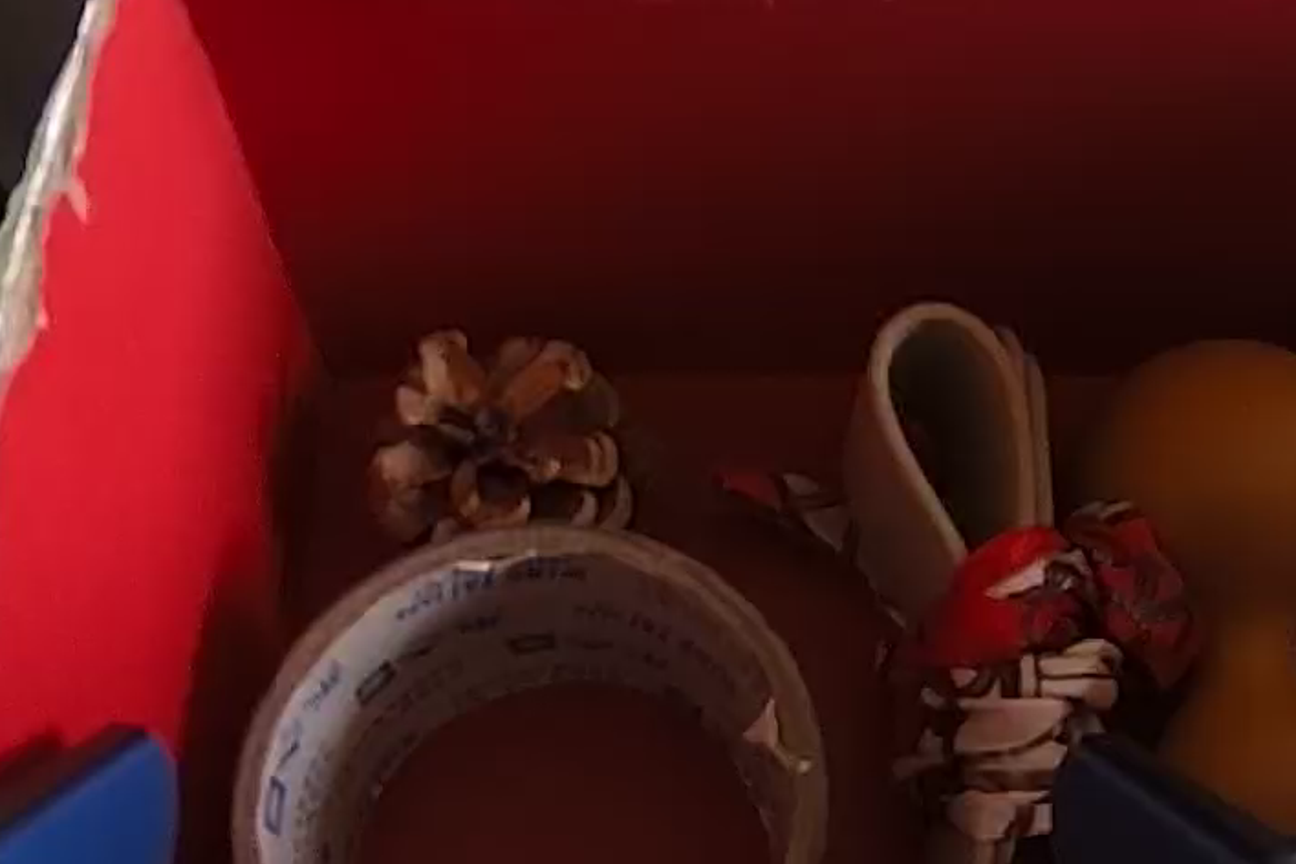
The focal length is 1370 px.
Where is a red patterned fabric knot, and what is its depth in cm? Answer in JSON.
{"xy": [1044, 625], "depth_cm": 20.1}
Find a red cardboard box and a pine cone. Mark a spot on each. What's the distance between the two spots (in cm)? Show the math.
Red cardboard box: at (147, 368), depth ≈ 17.9 cm
Pine cone: at (504, 432), depth ≈ 22.8 cm
Difference across the image ≈ 4.6 cm
Depth difference = 22.8 - 17.9 = 4.9 cm
Total distance = √(difference across the image² + depth difference²) = √(4.6² + 4.9²) = 6.7 cm
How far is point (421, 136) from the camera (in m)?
0.216
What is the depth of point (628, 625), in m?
0.218
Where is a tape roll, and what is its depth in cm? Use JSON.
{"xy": [531, 808], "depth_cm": 23.7}
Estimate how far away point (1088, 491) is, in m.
0.225
